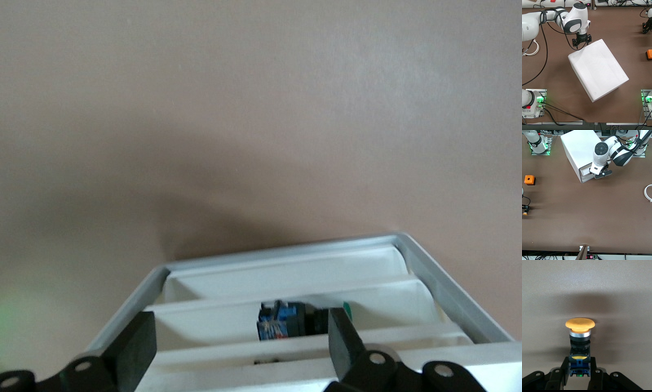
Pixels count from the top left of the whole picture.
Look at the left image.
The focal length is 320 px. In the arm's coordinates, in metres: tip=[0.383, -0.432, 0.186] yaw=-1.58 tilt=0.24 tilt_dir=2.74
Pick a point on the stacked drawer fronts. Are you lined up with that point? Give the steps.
Stacked drawer fronts: at (285, 282)
Going straight down, the gripper lands at: (270, 202)
Offset right in the image ~ 0.019 m
Offset up in the image ~ -0.078 m
Image right, in the arm's axes = (cos(yaw), sin(yaw)) = (cos(-1.58), sin(-1.58)) = (-0.009, -1.000)
Image up, in the arm's axes = (-sin(yaw), cos(yaw)) = (1.000, -0.009)
Move = offset right * image right + offset up * image up = 0.019 * (-0.009, -1.000) + (-0.078) * (1.000, -0.009) = (-0.078, -0.018) m
New position = tip + move = (0.383, -0.432) + (-0.078, -0.018) = (0.305, -0.450) m
Distance to move = sqrt((-0.078)**2 + (-0.018)**2) = 0.080 m
Lined up (within 0.02 m)? 0.080 >= 0.02, so no
